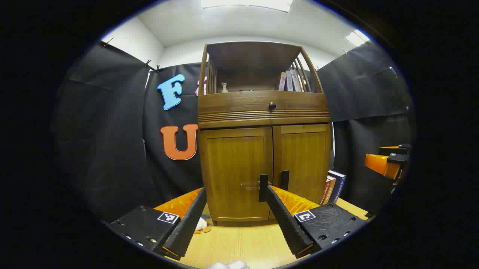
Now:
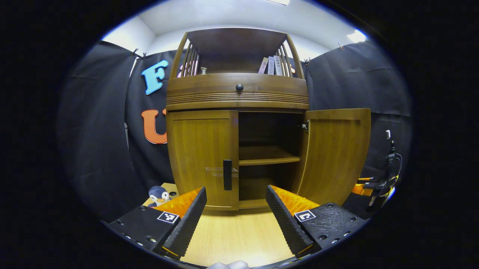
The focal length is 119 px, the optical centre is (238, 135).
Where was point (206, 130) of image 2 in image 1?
[242, 148]
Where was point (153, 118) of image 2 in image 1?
[173, 134]
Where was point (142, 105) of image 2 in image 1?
[160, 121]
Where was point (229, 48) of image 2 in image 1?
[247, 63]
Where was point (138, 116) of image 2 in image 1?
[157, 132]
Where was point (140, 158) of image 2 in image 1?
[160, 173]
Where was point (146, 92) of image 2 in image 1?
[164, 108]
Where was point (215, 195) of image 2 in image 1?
[247, 207]
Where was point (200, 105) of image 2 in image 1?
[234, 123]
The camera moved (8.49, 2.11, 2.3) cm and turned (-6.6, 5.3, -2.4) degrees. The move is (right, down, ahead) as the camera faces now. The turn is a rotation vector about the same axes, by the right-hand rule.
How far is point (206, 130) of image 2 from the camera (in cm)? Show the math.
In image 1: (242, 148)
Lens distortion: small
Without the rotation = (242, 148) rotated by (6.6, -5.3, 2.4) degrees = (231, 134)
Parallax in x = 231 - 206 = 25 px
Pixels from centre = 231 - 238 = -7 px
Depth = (focal length * move right - pixels from centre * move ahead) / parallax = (119 * 8.49 - (-7) * 2.3) / 25 = (1010.31 - (-16.1)) / 25 = 1026.41 / 25 = 41.1 cm
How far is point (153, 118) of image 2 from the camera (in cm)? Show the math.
In image 1: (173, 134)
Lens distortion: too large to triangulate
Depth ≈ 74.5 cm
